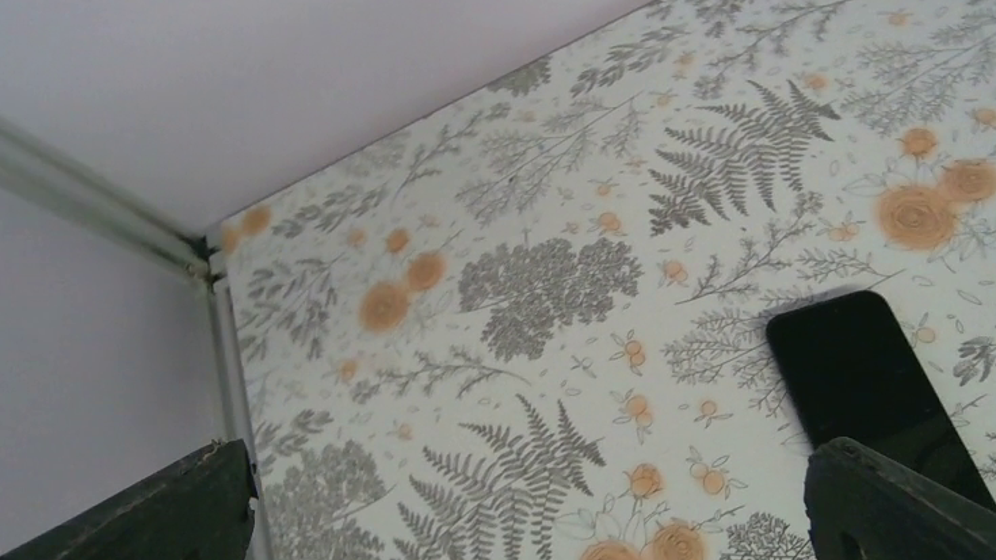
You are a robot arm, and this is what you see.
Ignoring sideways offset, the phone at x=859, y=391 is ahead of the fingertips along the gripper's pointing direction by 19.9 cm.
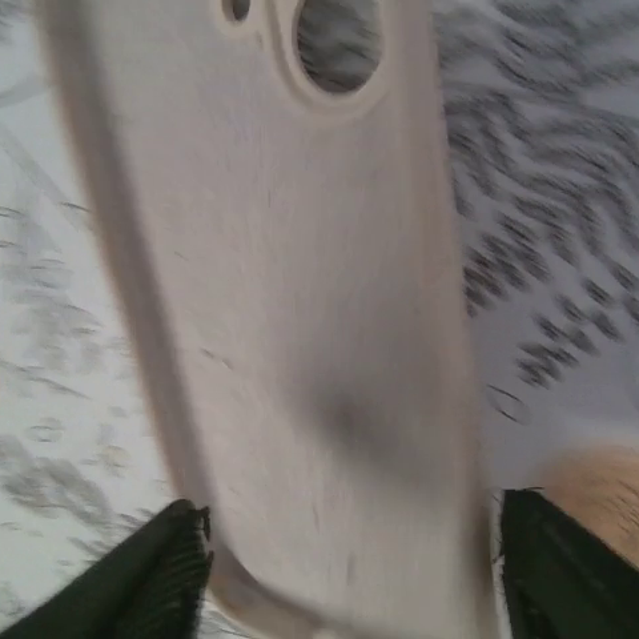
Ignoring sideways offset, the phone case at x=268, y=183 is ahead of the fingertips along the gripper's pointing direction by 4.0 cm.
